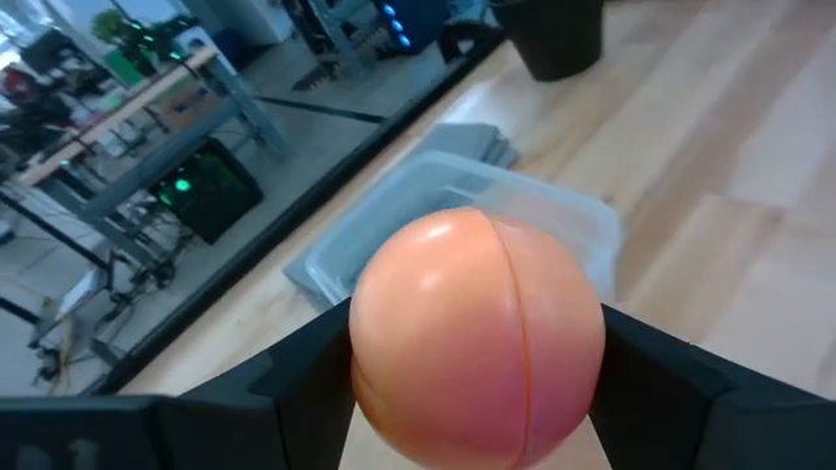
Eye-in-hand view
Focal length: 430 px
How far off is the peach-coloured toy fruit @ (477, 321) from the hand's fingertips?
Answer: approx. 3.7cm
